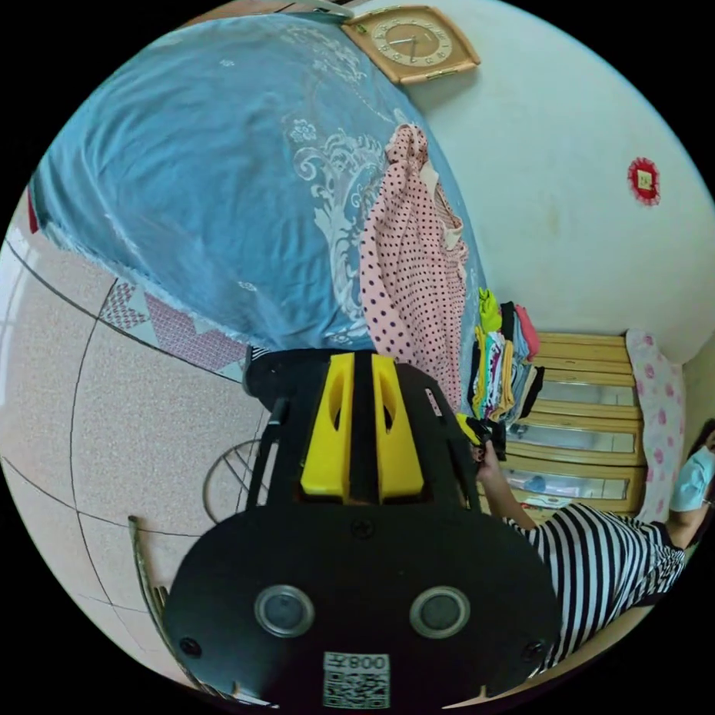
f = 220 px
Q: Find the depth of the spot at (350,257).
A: Maybe 27.2 centimeters.
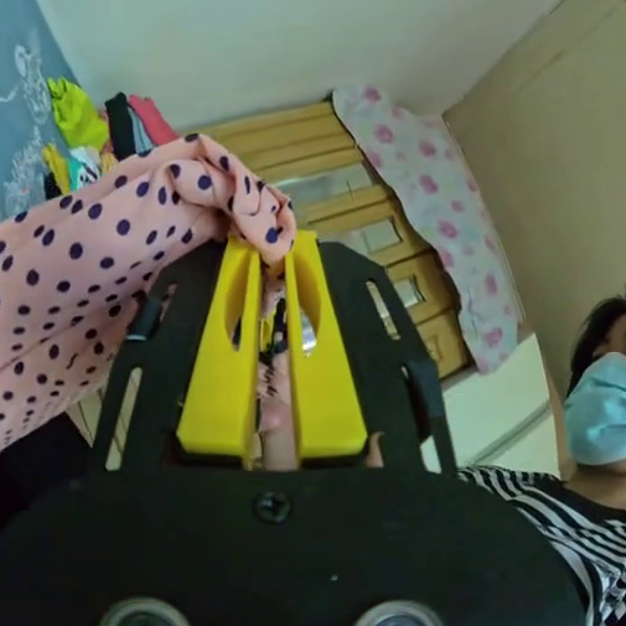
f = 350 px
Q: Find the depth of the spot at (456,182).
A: Maybe 197.9 centimeters.
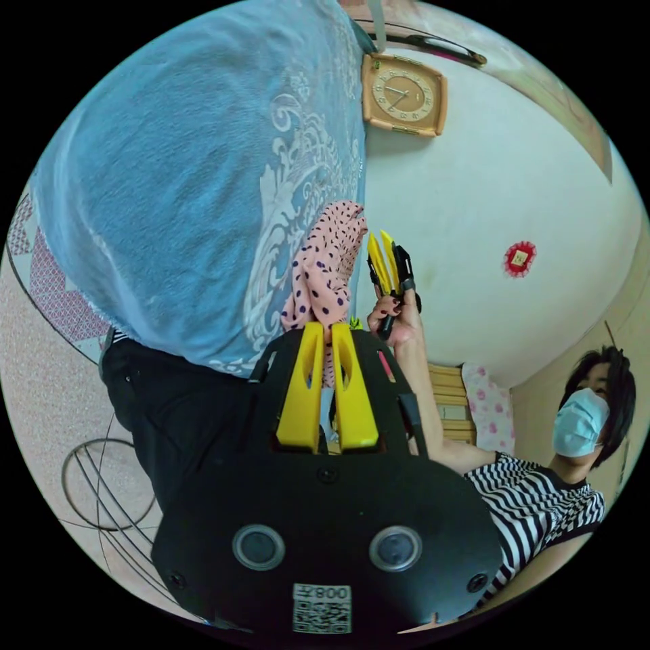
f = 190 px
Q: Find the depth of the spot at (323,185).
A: Maybe 24.2 centimeters.
